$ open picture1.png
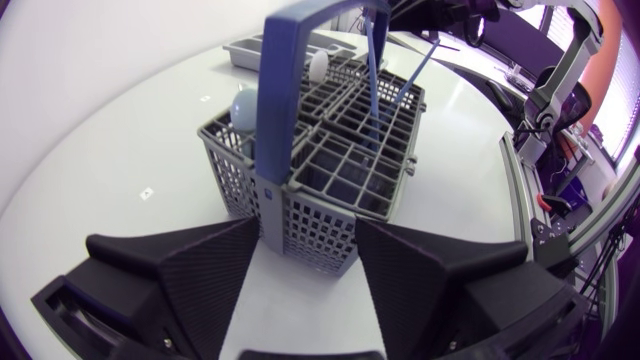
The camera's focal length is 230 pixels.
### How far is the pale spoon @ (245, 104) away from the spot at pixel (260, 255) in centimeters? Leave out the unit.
14.8

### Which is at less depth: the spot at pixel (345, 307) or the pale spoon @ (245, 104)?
pale spoon @ (245, 104)

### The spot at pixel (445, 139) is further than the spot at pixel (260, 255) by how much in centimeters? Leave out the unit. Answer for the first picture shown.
17.8

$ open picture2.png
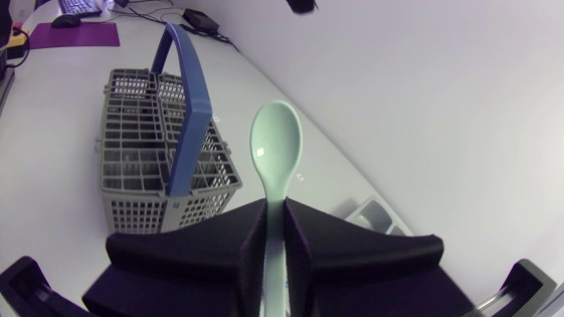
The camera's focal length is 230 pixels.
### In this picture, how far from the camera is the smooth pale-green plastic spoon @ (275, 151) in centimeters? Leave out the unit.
11.1

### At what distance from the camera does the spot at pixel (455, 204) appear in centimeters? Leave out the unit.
52.0

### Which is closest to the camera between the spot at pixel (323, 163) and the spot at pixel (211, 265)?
spot at pixel (211, 265)

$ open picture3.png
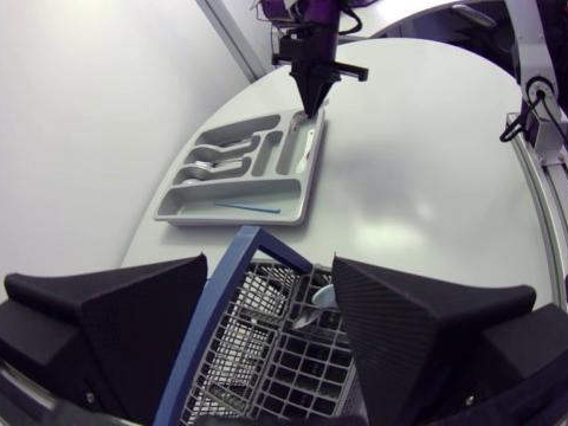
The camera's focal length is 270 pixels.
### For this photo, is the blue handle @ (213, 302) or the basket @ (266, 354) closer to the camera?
blue handle

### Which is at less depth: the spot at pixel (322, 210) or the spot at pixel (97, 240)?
spot at pixel (322, 210)

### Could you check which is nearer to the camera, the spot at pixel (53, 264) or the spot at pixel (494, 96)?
spot at pixel (494, 96)

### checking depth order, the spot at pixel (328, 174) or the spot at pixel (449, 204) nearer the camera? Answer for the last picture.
spot at pixel (449, 204)

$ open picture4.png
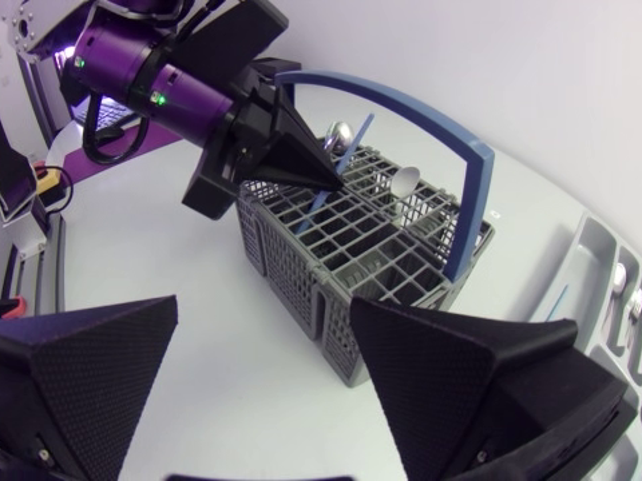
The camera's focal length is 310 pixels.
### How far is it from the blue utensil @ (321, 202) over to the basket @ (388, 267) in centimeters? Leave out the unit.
7.9

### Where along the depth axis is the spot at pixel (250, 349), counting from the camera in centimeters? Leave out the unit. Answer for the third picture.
22.7

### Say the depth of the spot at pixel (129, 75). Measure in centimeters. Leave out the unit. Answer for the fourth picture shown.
12.2

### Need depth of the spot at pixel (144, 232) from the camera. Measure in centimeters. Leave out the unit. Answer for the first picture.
20.3

